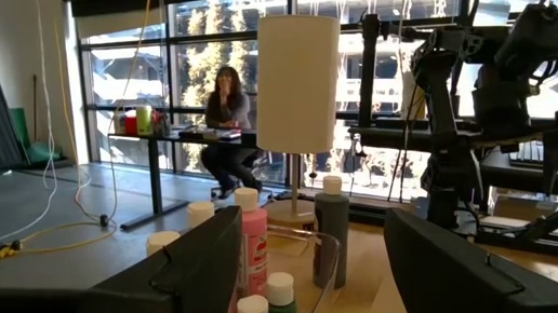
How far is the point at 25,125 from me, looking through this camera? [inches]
171 in

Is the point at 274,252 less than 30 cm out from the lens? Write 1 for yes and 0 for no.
0

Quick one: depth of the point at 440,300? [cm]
7 cm

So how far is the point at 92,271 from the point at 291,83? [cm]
207 cm

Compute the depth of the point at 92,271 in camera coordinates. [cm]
212 cm

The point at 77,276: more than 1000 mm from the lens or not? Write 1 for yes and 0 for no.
1

